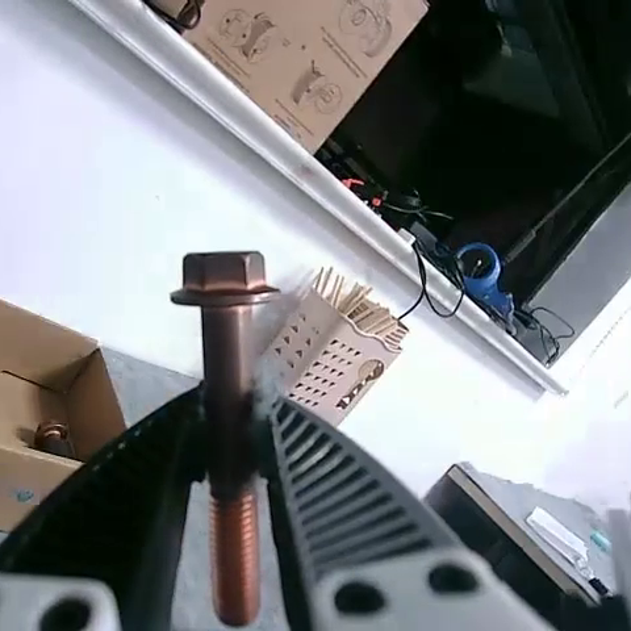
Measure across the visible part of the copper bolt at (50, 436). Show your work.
Physical size ~ 2.1 cm
Opposite edges: (36, 433), (69, 441)
Apparent size = sqrt((69 - 36)**2 + (441 - 433)**2) = 34 px
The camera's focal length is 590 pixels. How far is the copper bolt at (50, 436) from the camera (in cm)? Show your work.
Distance from the camera = focal length * physical size / apparent size = 590 * 2.1 / 34 = 36.4 cm
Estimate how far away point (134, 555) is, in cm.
8.5
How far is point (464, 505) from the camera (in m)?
1.19
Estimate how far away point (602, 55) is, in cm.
131.9
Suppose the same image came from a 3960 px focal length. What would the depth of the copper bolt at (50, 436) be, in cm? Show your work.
Distance from the camera = focal length * physical size / apparent size = 3960 * 2.1 / 34 = 244.6 cm
